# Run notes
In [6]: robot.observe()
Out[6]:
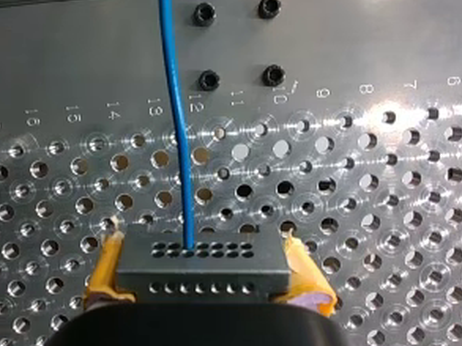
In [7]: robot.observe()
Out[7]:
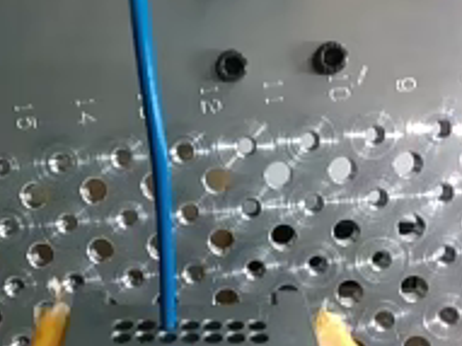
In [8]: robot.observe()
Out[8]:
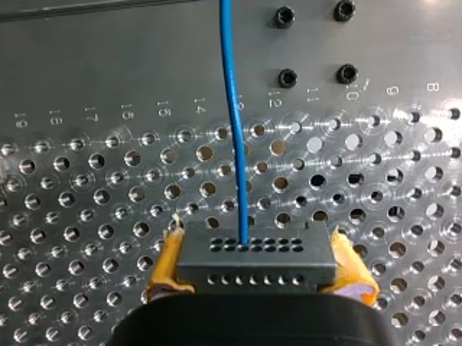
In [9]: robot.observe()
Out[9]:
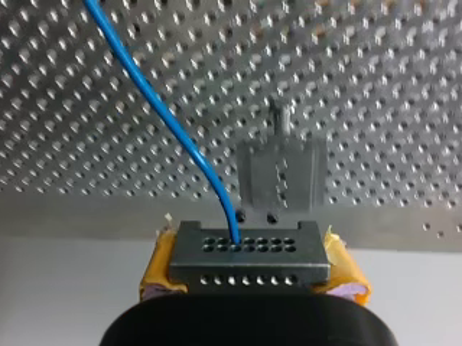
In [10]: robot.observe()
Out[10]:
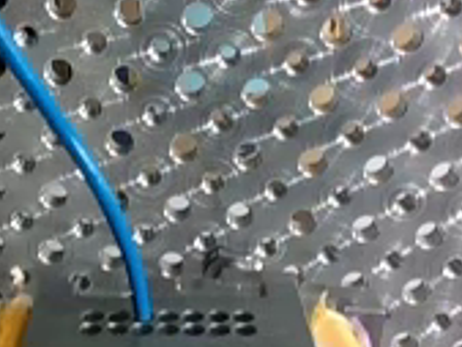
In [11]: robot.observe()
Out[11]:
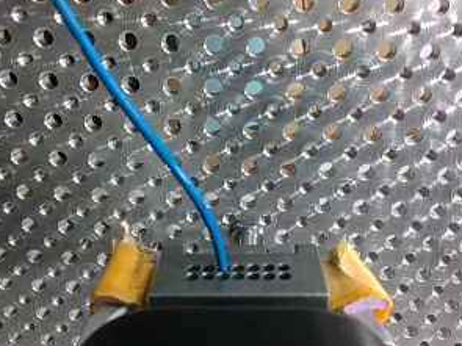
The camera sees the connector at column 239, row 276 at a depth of ten centimetres.
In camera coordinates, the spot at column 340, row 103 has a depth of twenty-three centimetres.
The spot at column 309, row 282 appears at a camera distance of ten centimetres.
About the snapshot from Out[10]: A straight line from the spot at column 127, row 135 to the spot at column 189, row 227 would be four centimetres long.
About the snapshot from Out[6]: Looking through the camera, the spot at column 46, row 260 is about twenty-three centimetres away.
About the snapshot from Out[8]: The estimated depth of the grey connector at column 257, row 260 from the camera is eleven centimetres.
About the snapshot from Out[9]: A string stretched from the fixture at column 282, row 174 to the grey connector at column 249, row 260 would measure eleven centimetres.
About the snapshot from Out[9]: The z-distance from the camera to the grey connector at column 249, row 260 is eleven centimetres.
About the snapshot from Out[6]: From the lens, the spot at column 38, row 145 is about twenty-three centimetres away.
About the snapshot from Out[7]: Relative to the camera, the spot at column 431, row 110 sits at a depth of twenty-three centimetres.
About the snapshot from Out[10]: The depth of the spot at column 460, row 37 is twenty-five centimetres.
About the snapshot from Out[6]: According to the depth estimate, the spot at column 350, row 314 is twenty-four centimetres from the camera.
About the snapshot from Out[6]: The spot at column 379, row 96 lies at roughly twenty-three centimetres from the camera.
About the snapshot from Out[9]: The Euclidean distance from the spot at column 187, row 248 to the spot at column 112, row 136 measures twenty-five centimetres.
